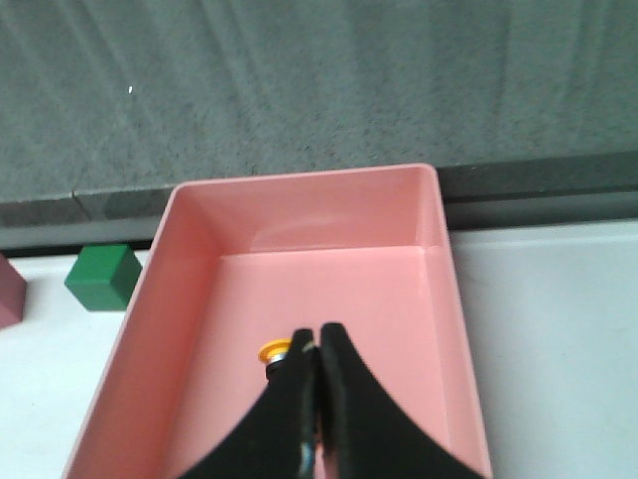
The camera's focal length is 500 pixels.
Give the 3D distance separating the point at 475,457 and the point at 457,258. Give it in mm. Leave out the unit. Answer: 232
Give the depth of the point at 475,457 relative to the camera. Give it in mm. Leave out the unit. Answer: 283
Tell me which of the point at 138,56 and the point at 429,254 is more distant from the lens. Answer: point at 138,56
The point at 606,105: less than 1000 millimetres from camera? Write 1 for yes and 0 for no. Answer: 1
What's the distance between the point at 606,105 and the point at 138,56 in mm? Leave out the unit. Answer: 575
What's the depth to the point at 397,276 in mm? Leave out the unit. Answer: 474
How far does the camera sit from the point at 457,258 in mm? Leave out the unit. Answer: 485
